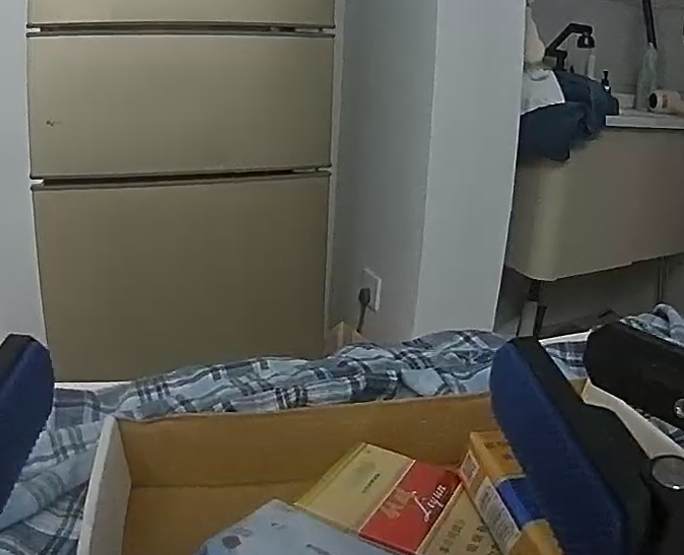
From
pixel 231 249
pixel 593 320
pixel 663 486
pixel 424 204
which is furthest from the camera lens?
pixel 593 320

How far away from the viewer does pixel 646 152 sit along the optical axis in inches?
59.43

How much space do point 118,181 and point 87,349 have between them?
312 millimetres

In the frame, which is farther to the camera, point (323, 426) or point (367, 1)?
point (367, 1)

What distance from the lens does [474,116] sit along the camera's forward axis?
4.239 ft

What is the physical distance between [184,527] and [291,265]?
902 mm

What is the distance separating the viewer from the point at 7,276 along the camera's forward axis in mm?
1409

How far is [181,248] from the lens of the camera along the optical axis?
1046 mm

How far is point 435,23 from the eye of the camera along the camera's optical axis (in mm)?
1199

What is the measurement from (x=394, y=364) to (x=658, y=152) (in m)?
1.49

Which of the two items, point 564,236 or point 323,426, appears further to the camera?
point 564,236

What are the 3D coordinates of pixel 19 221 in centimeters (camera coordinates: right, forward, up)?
(-78.4, 137.8, 11.6)

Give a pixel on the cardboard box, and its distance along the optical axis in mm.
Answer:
(111, 511), 216 mm

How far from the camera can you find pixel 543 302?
212.6 cm

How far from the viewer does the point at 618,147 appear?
4.759 ft

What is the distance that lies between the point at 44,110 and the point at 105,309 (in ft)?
1.18

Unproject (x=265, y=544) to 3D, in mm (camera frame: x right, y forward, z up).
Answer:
(-25, 210, -97)

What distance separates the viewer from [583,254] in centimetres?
155.8
